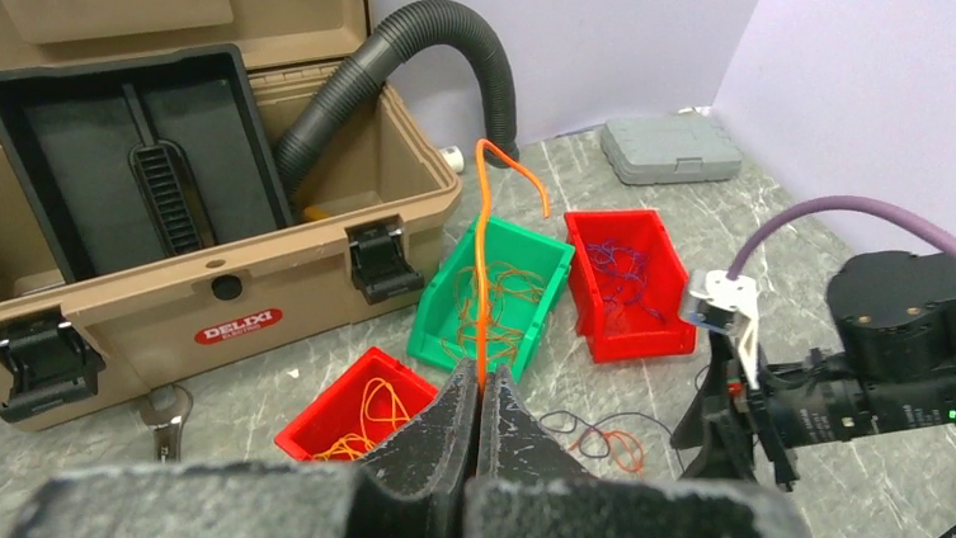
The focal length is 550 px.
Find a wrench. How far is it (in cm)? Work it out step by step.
Location: (169, 402)
Endpoints: (141, 417), (182, 426)
Size in pixels = √((182 - 141)² + (426 - 417)²) = 42 px
Real size ≈ 3.9 cm
Depth = focal length · real size / size in pixels = 550 · 3.9 / 42 = 51.1 cm
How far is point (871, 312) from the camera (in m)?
0.29
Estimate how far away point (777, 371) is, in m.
0.38
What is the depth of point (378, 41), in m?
0.57
